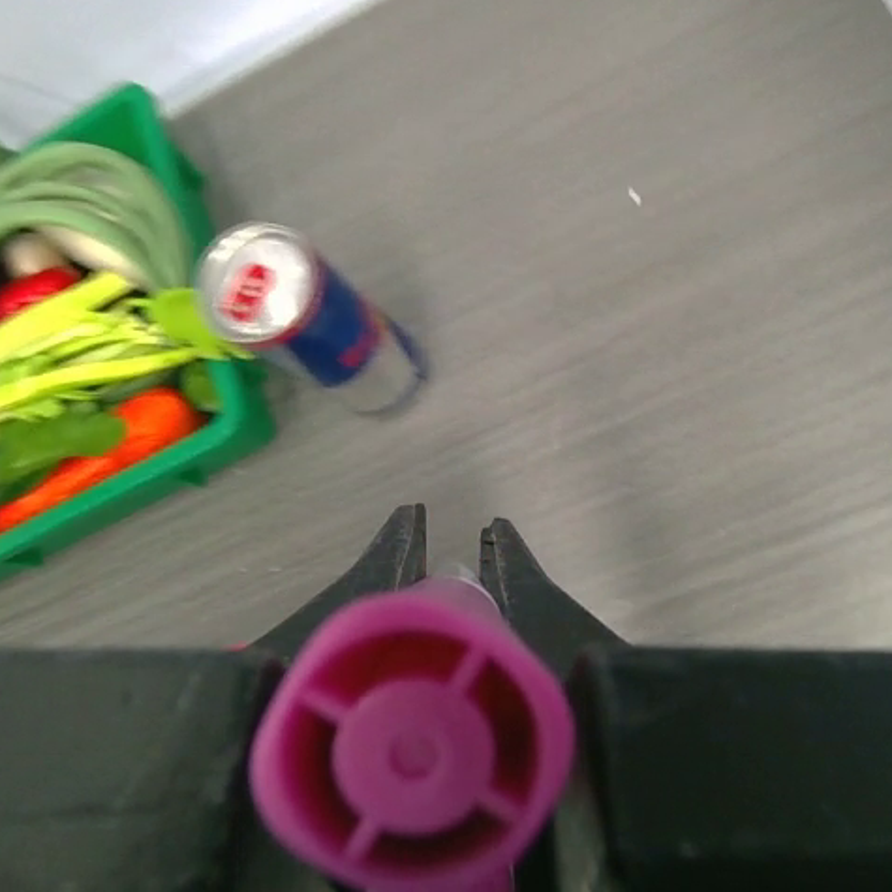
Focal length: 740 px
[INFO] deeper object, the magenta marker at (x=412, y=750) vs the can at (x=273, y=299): the can
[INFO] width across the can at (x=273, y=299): 4.6 cm
